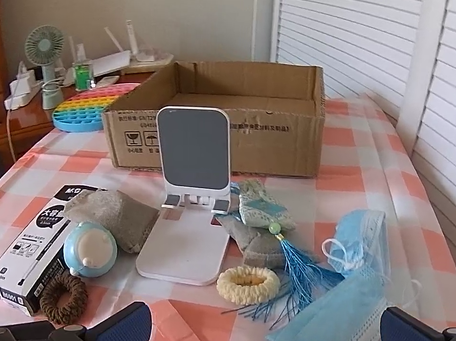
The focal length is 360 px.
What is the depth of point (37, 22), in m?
0.800
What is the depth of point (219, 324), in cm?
25.2
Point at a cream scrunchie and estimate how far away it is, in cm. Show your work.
Position in the image: (247, 285)
Opposite edges: (216, 286), (281, 286)
Span in pixels = 281 - 216 = 65 px
Real span ≈ 4.9 cm
Depth = focal length * real span / span in pixels = 360 * 4.9 / 65 = 27.1 cm
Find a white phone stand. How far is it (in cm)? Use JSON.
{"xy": [194, 194], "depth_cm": 33.4}
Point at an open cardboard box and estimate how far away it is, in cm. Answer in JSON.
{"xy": [272, 148], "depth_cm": 37.7}
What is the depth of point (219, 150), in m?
0.299
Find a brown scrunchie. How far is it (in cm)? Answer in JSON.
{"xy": [63, 297], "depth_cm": 26.0}
